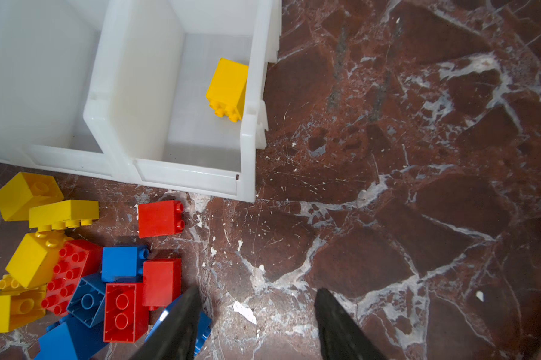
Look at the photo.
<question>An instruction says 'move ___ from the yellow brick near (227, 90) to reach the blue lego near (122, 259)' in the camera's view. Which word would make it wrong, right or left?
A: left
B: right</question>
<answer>B</answer>
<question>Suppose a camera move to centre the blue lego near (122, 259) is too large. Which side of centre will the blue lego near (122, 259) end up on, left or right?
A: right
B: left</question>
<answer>A</answer>
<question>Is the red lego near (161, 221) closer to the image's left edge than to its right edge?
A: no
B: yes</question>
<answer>B</answer>
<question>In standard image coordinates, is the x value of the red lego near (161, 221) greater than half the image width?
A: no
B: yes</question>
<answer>A</answer>
